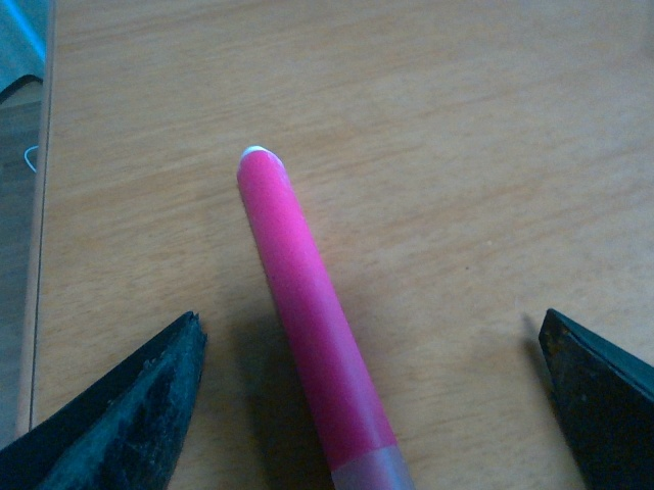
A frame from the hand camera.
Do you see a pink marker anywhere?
Yes
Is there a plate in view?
No
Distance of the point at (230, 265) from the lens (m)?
0.123 m
